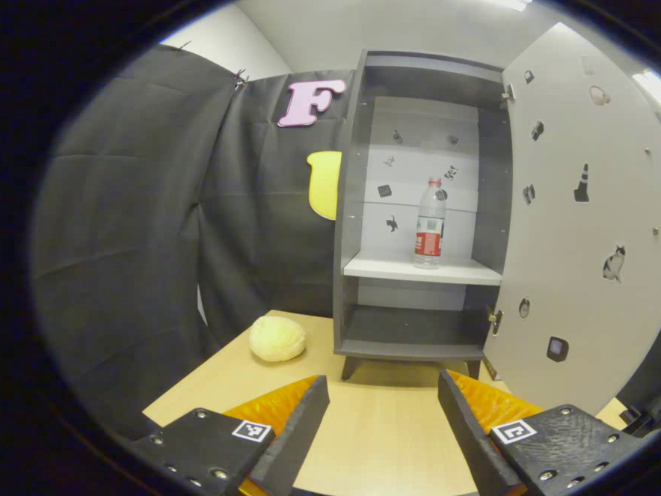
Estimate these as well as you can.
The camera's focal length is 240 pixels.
<question>camera to the cabinet door located at (x=584, y=227) distance pls
A) 165 millimetres
B) 300 millimetres
C) 545 millimetres</question>
<answer>A) 165 millimetres</answer>
<question>camera to the bottle located at (x=430, y=224) distance pls
A) 486 millimetres
B) 286 millimetres
C) 827 millimetres
D) 168 millimetres</question>
<answer>A) 486 millimetres</answer>
<question>camera to the spot at pixel (x=434, y=329) distance pls
A) 276 millimetres
B) 561 millimetres</question>
<answer>B) 561 millimetres</answer>
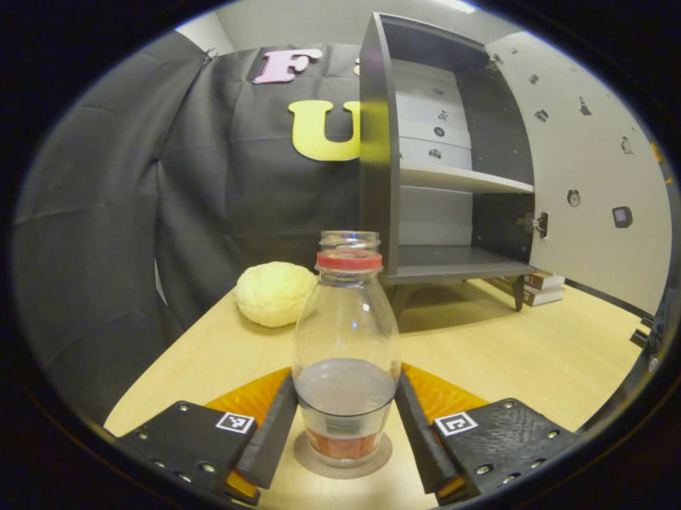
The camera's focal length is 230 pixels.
<question>camera to the spot at pixel (x=328, y=309) distance pls
A) 47 millimetres
B) 100 millimetres</question>
<answer>B) 100 millimetres</answer>
<question>camera to the dark cabinet located at (x=440, y=155) distance pls
A) 333 millimetres
B) 186 millimetres
C) 595 millimetres
D) 104 millimetres</question>
<answer>C) 595 millimetres</answer>
<question>camera to the yellowish round bun located at (x=274, y=292) distance pls
A) 193 millimetres
B) 47 millimetres
C) 392 millimetres
D) 95 millimetres</question>
<answer>C) 392 millimetres</answer>
